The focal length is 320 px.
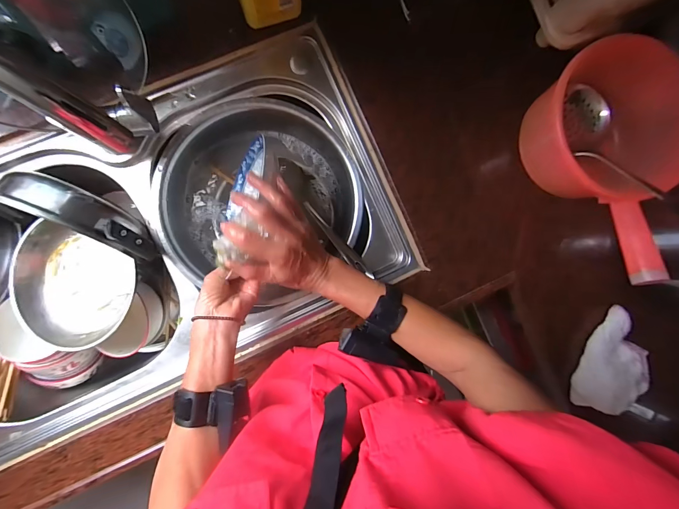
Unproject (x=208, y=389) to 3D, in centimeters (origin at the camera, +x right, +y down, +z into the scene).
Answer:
(-14.5, 14.9, 35.5)

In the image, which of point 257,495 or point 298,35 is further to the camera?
point 298,35

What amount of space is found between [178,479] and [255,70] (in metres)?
0.543

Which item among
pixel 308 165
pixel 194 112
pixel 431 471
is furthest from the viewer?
pixel 308 165

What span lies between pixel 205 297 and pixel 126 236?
16.1cm

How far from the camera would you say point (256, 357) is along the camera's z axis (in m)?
0.491

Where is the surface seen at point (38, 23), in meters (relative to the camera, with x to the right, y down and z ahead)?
(-0.382, -0.295, 0.409)

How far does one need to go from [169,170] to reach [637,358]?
0.819 meters

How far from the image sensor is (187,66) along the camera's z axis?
18.88 inches

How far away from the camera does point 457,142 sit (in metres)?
0.513

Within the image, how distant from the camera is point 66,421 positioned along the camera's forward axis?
482mm

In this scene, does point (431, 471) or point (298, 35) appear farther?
point (298, 35)

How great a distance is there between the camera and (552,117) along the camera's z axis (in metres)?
0.436

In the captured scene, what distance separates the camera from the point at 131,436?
47.7 centimetres

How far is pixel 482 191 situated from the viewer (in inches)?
20.71

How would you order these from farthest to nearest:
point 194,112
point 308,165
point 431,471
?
point 308,165, point 194,112, point 431,471

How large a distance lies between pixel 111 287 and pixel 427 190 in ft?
1.811

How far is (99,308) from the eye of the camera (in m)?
0.529

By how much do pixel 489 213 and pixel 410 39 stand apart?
0.306m

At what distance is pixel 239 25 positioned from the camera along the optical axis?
47.2 cm

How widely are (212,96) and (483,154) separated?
438 mm

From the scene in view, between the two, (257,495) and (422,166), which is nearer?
(257,495)

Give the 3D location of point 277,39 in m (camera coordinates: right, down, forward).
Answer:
(-0.095, -0.330, 0.494)
